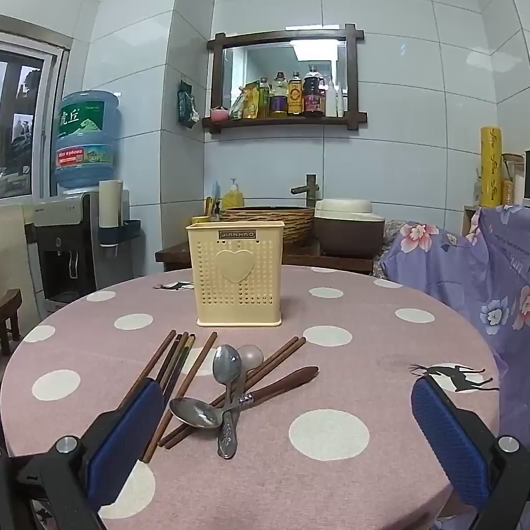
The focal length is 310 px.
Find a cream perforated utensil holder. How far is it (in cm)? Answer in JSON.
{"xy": [237, 260], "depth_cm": 44.2}
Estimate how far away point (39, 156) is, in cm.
91.0
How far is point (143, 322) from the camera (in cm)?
47.8
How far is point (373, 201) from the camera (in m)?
1.364
